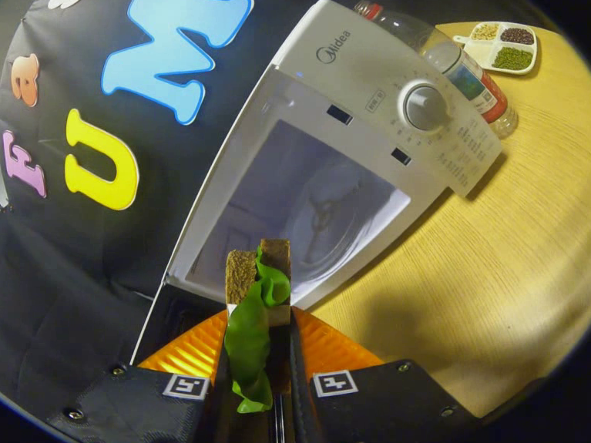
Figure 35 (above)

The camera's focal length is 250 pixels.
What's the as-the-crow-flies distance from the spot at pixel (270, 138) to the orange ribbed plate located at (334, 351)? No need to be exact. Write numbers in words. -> seven inches
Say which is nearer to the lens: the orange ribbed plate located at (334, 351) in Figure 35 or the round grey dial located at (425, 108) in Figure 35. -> the orange ribbed plate
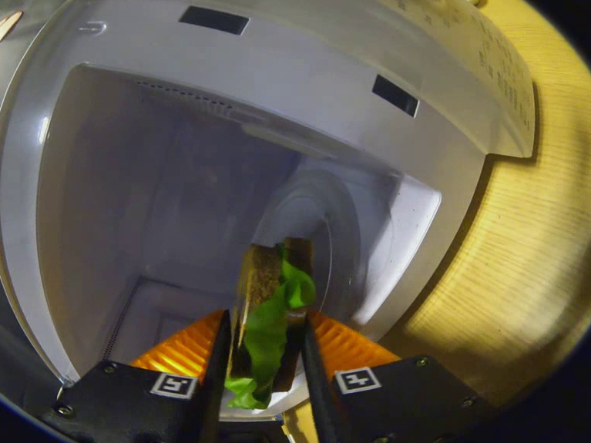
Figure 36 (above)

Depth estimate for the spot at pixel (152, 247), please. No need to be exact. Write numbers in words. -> thirteen inches
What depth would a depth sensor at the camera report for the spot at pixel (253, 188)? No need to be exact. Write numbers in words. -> thirteen inches
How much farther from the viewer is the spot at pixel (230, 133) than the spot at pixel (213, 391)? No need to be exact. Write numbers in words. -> nine inches
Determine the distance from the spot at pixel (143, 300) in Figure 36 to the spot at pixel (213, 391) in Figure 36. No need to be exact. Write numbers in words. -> twelve inches
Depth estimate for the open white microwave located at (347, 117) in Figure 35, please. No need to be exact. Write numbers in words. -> seven inches
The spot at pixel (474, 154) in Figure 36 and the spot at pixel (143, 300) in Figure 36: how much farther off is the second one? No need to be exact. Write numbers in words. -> seven inches
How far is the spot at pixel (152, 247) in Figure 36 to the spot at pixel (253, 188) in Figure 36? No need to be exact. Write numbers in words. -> seven inches
